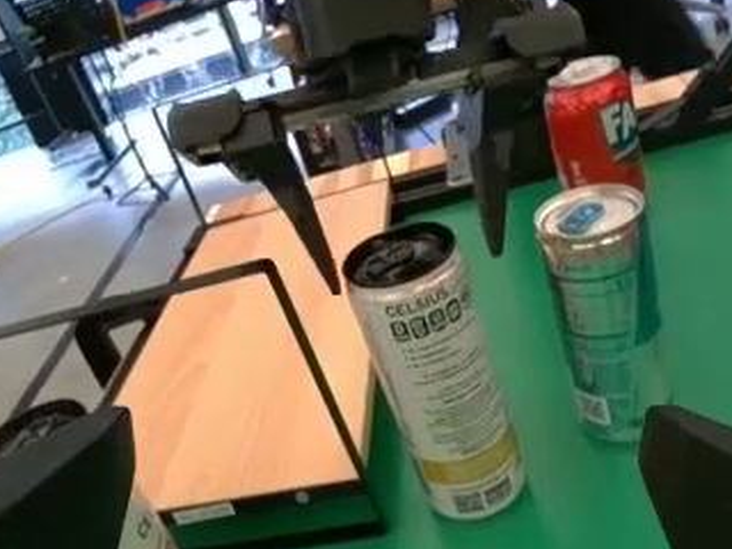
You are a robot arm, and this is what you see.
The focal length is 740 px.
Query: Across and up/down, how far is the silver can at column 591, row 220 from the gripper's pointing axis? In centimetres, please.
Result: 12.0 cm right, then 2.6 cm down
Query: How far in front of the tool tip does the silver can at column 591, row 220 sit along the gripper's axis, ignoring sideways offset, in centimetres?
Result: approx. 25.6 cm
